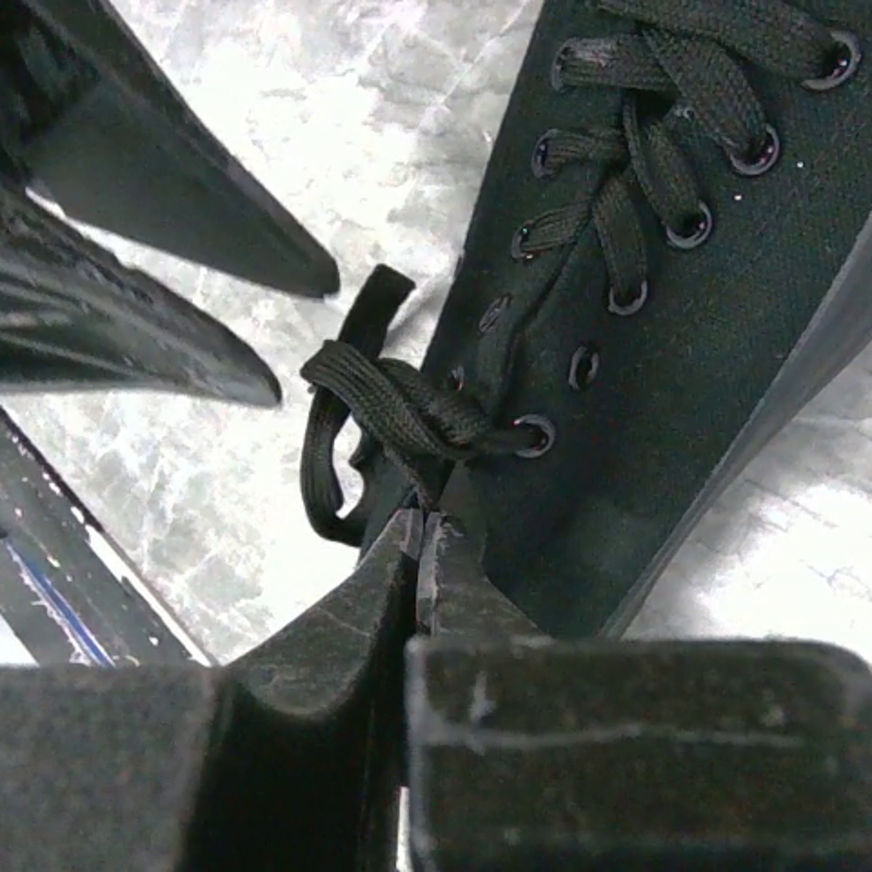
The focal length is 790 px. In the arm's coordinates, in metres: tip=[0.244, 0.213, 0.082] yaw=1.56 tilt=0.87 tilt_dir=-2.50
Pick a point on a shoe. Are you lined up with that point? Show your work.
Shoe: at (754, 144)
Going straight down, the gripper lands at: (478, 510)
Offset right in the picture ≈ 0.046 m
Offset up in the picture ≈ 0.069 m
Picture right, in the arm's axes = (cos(yaw), sin(yaw)) = (cos(1.56), sin(1.56)) = (0.011, 1.000)
Picture up, in the arm's axes = (-sin(yaw), cos(yaw)) = (-1.000, 0.011)
Move = offset right × picture right + offset up × picture up = 0.046 × (0.011, 1.000) + 0.069 × (-1.000, 0.011) = (-0.068, 0.047) m
New position = tip + move = (0.244, 0.213) + (-0.068, 0.047) = (0.176, 0.260) m
Distance to move = √((-0.068)² + 0.047²) = 0.083 m
Lined up (within 0.02 m)? 0.083 ≥ 0.02, so no
